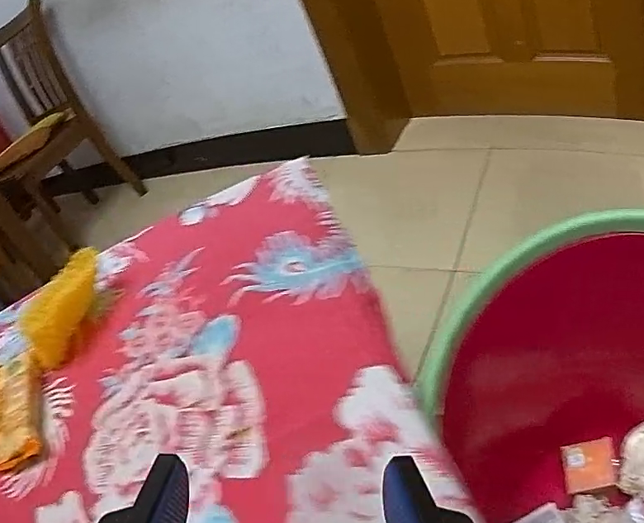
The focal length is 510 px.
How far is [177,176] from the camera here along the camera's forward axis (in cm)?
195.1

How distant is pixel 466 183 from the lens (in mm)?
1288

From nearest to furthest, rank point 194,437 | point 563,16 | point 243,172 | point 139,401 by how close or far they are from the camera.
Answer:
point 194,437 → point 139,401 → point 563,16 → point 243,172

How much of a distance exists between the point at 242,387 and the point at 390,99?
1401 mm

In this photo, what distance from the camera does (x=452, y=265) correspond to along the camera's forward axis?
1091mm

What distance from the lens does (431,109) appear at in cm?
156.6

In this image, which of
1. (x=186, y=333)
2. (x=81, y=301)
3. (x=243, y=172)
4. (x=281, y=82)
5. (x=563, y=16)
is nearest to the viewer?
(x=186, y=333)

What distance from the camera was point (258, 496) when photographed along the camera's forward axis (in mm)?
204

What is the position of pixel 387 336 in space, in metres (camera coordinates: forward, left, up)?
(0.256, -0.034, -0.038)

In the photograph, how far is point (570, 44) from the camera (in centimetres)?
121.9

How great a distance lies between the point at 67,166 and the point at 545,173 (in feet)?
6.21

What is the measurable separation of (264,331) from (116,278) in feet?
0.57

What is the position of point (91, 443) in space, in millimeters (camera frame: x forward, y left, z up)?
(262, 135, -103)

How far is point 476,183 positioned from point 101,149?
1.35 meters

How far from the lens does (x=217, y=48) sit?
148.5cm

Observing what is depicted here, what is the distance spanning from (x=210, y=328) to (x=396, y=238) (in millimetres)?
956

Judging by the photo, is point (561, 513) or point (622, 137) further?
point (622, 137)

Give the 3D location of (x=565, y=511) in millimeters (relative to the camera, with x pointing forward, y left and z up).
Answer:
(351, -208, -199)

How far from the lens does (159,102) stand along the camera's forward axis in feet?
5.67

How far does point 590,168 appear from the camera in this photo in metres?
1.17

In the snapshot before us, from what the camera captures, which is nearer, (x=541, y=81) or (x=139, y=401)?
(x=139, y=401)

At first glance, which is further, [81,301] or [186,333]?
[81,301]

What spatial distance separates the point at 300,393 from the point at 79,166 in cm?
220.1
